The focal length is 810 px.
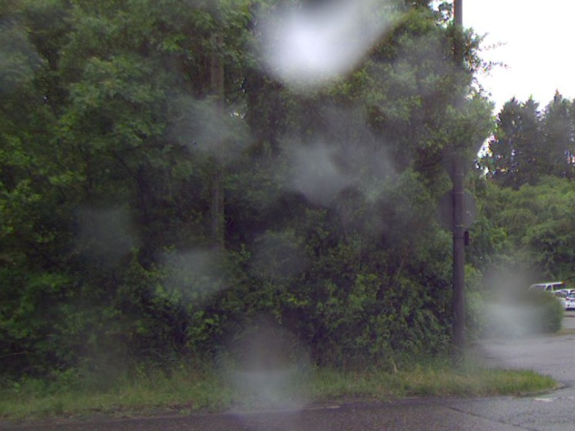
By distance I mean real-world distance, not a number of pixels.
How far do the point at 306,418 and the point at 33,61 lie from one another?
19.2ft

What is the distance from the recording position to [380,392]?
9846 millimetres

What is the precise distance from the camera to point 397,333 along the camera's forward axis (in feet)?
37.3

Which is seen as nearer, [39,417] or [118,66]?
[39,417]

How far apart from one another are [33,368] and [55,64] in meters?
3.61

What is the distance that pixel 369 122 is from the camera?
37.2 feet

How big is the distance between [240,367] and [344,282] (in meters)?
2.09

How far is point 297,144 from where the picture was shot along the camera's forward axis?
11706mm

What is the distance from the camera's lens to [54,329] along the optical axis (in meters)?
10.5

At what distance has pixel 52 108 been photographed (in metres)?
11.2

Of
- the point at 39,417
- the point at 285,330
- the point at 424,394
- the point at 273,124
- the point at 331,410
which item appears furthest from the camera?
the point at 273,124

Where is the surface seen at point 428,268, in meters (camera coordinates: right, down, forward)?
(2.14, 0.76, 12.11)

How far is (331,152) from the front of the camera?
482 inches

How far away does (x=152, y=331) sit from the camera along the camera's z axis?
10956 millimetres

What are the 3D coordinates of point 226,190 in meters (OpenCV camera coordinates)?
(-0.84, -0.33, 12.09)

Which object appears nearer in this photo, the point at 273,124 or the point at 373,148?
the point at 373,148

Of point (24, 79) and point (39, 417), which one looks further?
point (24, 79)

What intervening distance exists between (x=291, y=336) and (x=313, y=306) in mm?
886

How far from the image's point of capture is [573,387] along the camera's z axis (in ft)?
35.5

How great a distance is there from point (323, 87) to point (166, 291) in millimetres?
3060

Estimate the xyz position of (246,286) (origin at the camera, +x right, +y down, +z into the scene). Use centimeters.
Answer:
(-52, 92, 1115)

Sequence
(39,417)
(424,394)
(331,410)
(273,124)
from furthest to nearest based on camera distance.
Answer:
(273,124) > (331,410) > (424,394) > (39,417)

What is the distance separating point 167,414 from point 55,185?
13.1 feet
